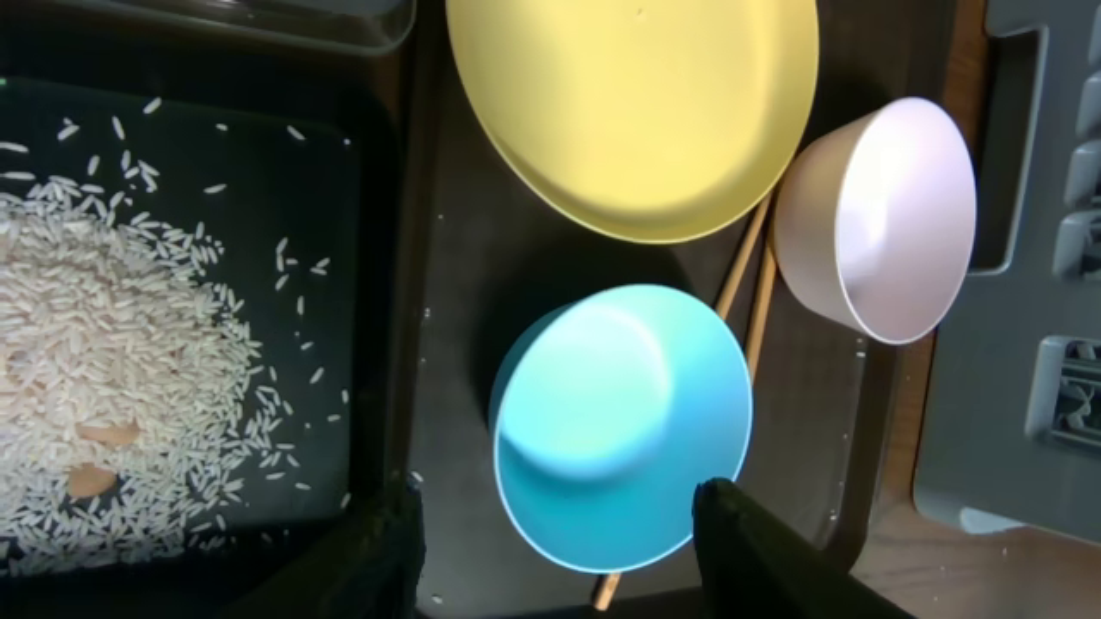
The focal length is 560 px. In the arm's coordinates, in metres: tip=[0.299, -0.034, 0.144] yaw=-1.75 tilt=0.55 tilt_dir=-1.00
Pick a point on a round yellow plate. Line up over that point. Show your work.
Round yellow plate: pixel (640, 97)
Where the gripper would land: (404, 359)
Offset right in the picture: about 0.108 m
Offset up in the picture: about 0.117 m
Picture right, in the arm's axes = (cos(yaw), sin(yaw)) = (cos(-1.75), sin(-1.75)) = (-0.178, -0.984)
Picture up, in the arm's axes = (-sin(yaw), cos(yaw)) = (0.984, -0.178)
Move = offset right * picture right + offset up * picture up = 0.108 * (-0.178, -0.984) + 0.117 * (0.984, -0.178) = (0.096, -0.127) m
New position = tip + move = (0.299, -0.034) + (0.096, -0.127) = (0.395, -0.161) m
Length of the move = sqrt(0.096^2 + (-0.127)^2) = 0.159 m
Lined up to begin with (within 0.02 m)? 0.159 >= 0.02, so no
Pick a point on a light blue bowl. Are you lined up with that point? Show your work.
Light blue bowl: pixel (621, 404)
Where the gripper would land: (404, 359)
Offset right in the picture: about 0.101 m
Offset up in the picture: about -0.028 m
Picture right, in the arm's axes = (cos(yaw), sin(yaw)) = (cos(-1.75), sin(-1.75)) = (-0.178, -0.984)
Picture up, in the arm's axes = (-sin(yaw), cos(yaw)) = (0.984, -0.178)
Move = offset right * picture right + offset up * picture up = 0.101 * (-0.178, -0.984) + (-0.028) * (0.984, -0.178) = (-0.046, -0.094) m
New position = tip + move = (0.299, -0.034) + (-0.046, -0.094) = (0.253, -0.128) m
Length of the move = sqrt((-0.046)^2 + (-0.094)^2) = 0.105 m
Lined up (within 0.02 m)? 0.105 >= 0.02, so no
